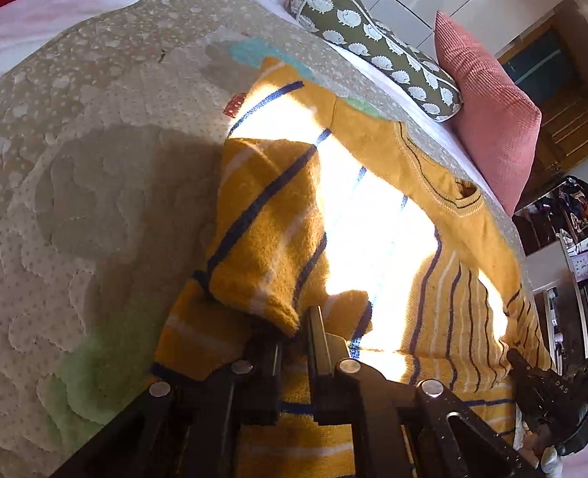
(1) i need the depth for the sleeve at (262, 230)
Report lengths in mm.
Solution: 106 millimeters.
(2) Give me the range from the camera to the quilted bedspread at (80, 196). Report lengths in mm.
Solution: 92 millimeters.
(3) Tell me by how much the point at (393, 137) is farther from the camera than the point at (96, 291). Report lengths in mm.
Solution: 163 millimeters.
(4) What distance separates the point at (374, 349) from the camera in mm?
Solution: 134 millimeters.
